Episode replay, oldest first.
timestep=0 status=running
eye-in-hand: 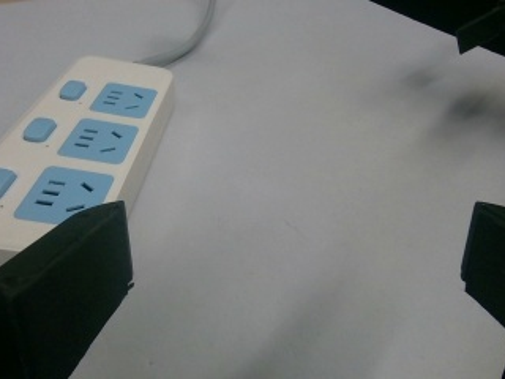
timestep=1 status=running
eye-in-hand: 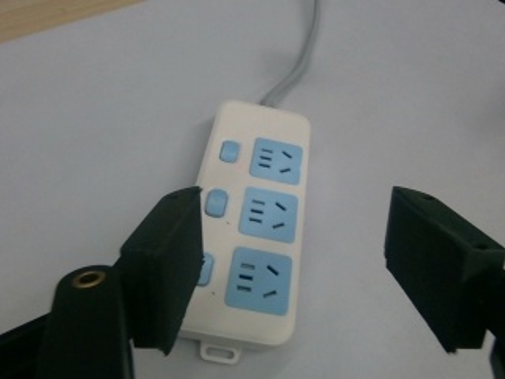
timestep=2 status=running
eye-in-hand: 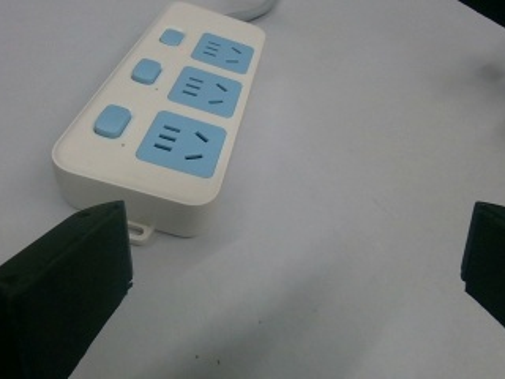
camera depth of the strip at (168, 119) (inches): 7
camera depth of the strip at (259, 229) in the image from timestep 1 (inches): 8
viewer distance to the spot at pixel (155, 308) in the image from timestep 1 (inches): 3
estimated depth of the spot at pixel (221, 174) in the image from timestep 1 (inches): 9
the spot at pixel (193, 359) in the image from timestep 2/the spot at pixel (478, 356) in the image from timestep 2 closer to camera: spot at pixel (193, 359) in the image from timestep 2
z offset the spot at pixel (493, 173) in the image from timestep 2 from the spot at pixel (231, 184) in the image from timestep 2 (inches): 3
